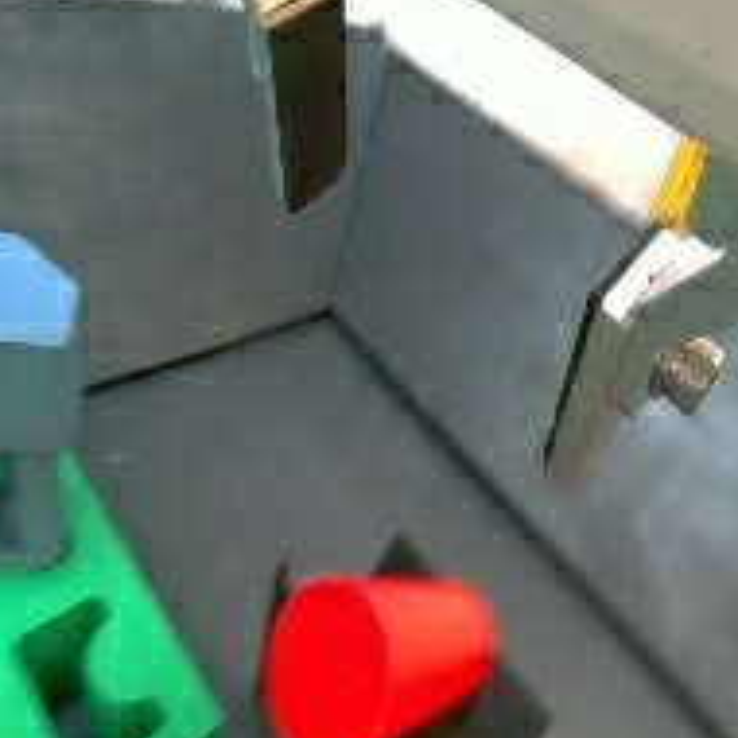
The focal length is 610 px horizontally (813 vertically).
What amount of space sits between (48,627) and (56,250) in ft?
0.736

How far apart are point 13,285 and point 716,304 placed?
243 mm

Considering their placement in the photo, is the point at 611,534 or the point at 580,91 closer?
the point at 611,534

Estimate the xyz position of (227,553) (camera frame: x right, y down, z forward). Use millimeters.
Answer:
(-88, 87, 377)

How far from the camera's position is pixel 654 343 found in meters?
0.098

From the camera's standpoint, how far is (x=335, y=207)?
1.922 feet

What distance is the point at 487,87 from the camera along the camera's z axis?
0.680 m

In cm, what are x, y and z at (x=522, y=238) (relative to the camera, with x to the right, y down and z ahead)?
(13.3, -8.4, 52.7)

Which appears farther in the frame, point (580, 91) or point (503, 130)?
point (580, 91)

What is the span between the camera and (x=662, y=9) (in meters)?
0.064

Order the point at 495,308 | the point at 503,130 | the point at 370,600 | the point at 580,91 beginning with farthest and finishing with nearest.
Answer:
1. the point at 580,91
2. the point at 503,130
3. the point at 495,308
4. the point at 370,600

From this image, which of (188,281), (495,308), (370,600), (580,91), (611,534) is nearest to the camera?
(370,600)

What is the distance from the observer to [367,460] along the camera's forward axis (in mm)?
466

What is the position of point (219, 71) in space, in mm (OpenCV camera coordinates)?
(-122, -183, 514)

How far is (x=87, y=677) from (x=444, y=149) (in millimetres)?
453

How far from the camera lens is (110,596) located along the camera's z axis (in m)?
0.281

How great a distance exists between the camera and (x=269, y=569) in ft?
1.238

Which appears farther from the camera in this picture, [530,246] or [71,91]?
[530,246]

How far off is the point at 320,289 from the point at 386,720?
0.397 m

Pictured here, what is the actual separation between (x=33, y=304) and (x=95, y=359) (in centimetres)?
20.5

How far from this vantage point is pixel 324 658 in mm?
213

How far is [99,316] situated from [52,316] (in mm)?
213

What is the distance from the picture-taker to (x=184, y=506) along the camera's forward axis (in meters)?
0.392
